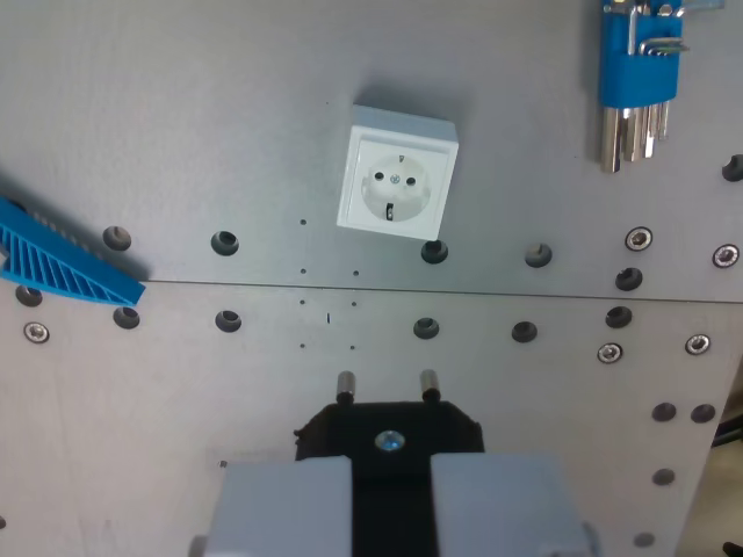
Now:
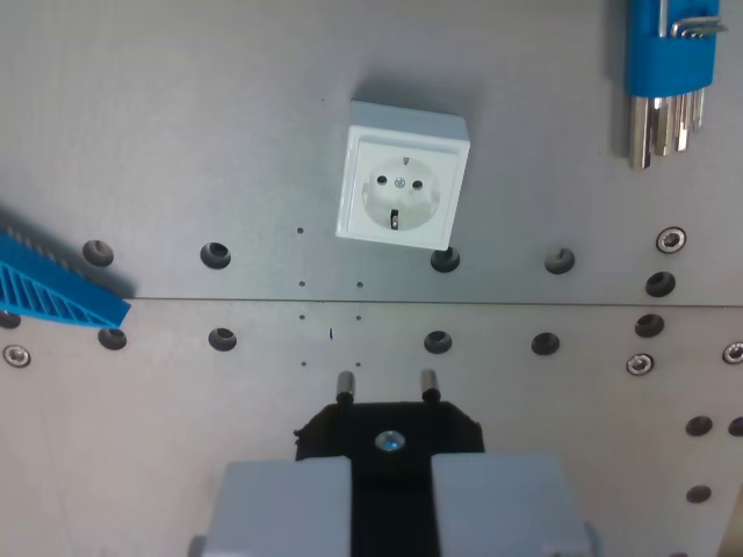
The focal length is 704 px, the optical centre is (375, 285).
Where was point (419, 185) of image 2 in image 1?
[412, 181]
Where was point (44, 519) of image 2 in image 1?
[53, 489]
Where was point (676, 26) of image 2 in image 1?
[643, 45]
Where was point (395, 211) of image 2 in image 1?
[390, 205]
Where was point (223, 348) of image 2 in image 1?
[228, 330]
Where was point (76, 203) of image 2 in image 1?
[99, 191]
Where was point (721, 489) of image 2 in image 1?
[684, 472]
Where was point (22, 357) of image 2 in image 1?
[41, 334]
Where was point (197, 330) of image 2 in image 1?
[205, 312]
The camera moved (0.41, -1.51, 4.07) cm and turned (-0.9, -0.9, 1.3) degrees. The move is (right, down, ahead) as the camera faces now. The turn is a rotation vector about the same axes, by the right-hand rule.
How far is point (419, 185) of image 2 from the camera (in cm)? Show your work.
Same point in image 1: (412, 181)
Lens distortion: small
Without the rotation = (412, 181) rotated by (0.9, 0.9, -1.3) degrees = (421, 169)
Shift in y = 169 - 185 = -16 px
Pixels from centre = 169 - 285 = -116 px
Depth = (focal length * move down - pixels from centre * move ahead) / shift = (704 * (-1.51) - (-116) * 4.07) / (-16) = (-1063.04 - (-472.12)) / (-16) = -590.92 / (-16) = 36.9 cm
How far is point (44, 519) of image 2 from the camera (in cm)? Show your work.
Same point in image 1: (53, 489)
Lens distortion: small
Without the rotation = (53, 489) rotated by (0.9, 0.9, -1.3) degrees = (72, 483)
Shift in y = 483 - 519 = -36 px
Pixels from centre = 483 - 285 = 198 px
Depth = (focal length * move down - pixels from centre * move ahead) / shift = (704 * (-1.51) - 198 * 4.07) / (-36) = (-1063.04 - 805.86) / (-36) = -1868.9 / (-36) = 51.9 cm
